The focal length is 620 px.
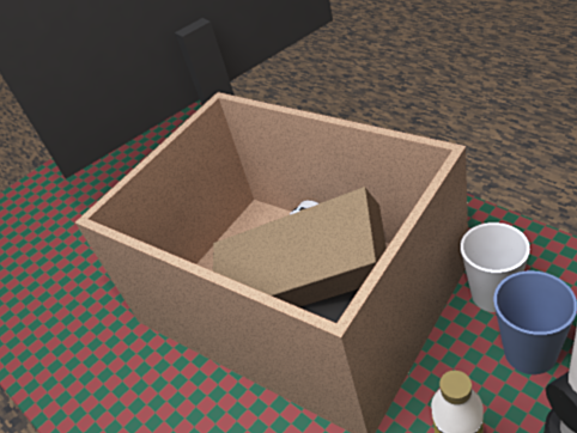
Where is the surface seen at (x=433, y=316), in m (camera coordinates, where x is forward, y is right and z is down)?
(0.816, 0.192, 0.132)

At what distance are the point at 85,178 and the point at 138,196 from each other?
0.438m

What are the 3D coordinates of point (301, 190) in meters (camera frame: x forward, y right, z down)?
(0.984, 0.020, -0.041)

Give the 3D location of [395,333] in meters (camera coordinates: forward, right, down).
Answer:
(0.710, 0.123, 0.134)

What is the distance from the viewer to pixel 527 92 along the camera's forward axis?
2.383 meters

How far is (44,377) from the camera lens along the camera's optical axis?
912 millimetres

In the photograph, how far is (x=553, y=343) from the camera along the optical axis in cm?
69.1

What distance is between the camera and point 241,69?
1109mm

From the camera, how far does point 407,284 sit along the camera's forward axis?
2.296ft

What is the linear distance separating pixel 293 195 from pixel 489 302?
1.160ft

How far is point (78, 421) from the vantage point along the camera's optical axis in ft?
2.778

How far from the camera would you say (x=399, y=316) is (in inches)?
27.77

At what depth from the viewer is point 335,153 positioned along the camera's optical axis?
0.870 metres

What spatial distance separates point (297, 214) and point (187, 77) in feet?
1.206

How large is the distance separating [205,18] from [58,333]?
0.556 meters

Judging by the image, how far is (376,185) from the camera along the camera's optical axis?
0.868 metres
